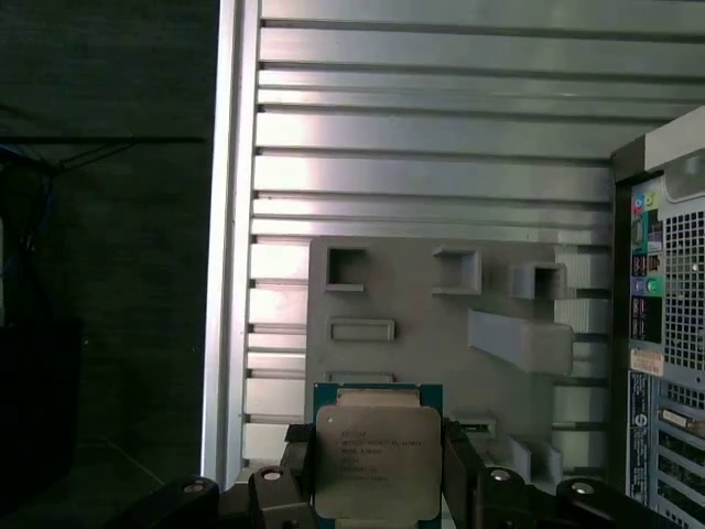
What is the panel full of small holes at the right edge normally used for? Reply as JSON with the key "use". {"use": "letting air flow through for cooling"}
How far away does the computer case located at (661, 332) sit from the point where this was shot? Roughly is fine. Maybe 34 cm.
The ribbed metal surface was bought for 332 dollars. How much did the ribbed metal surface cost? The ribbed metal surface cost 332 dollars.
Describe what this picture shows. A black gripper holds a computer processor above a grey board with slots, with the back of a desktop computer at the right.
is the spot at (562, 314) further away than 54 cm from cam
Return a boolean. False
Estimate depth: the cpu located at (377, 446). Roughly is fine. 15 cm, roughly.
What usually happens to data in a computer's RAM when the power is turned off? Data in RAM is usually lost when the power is turned off.
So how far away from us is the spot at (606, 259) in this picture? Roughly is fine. Roughly 39 cm from the viewpoint.
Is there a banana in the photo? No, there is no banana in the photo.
